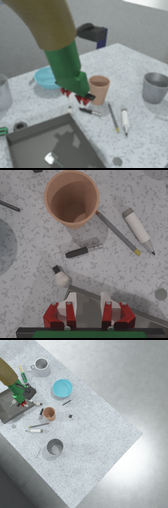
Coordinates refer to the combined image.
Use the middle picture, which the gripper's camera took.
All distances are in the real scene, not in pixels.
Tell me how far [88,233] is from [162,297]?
18.5 cm

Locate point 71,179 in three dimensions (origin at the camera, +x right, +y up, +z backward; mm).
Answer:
(-16, 98, -165)

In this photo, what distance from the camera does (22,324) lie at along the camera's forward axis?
229 mm

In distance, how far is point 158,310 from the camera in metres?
0.24

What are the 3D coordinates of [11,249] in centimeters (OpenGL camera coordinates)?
(-13.0, 0.8, -22.8)

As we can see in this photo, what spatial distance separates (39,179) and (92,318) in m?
0.27

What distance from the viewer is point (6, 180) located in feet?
0.74

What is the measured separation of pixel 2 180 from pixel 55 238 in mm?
142

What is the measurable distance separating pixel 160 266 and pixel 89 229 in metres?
0.15

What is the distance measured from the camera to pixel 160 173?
24.0cm

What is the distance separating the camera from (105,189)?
9.26 inches

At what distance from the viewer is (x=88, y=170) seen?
23.3cm

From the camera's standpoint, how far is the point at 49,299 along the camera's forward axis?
231mm

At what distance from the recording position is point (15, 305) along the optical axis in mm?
229
